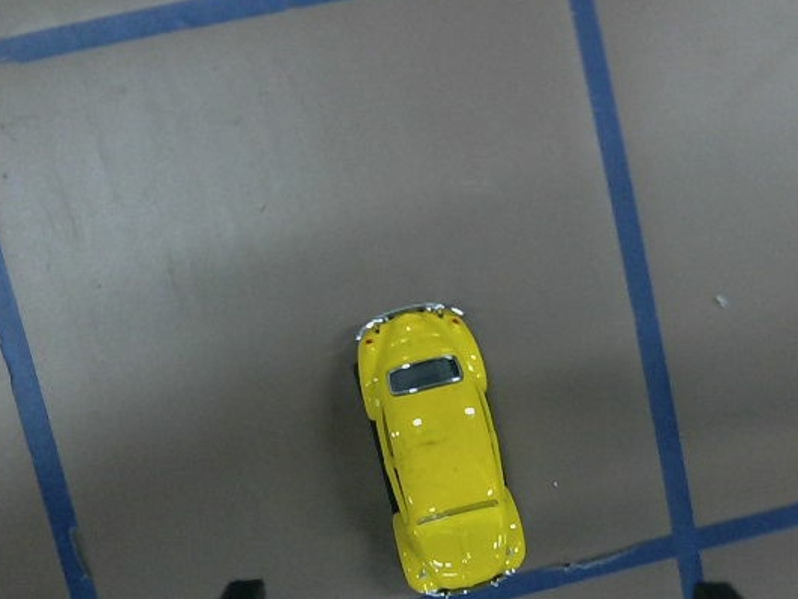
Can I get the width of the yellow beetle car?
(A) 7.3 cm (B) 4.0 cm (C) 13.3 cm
B
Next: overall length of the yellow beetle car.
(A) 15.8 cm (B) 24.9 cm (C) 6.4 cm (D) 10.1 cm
D
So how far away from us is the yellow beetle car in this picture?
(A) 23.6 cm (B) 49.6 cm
A
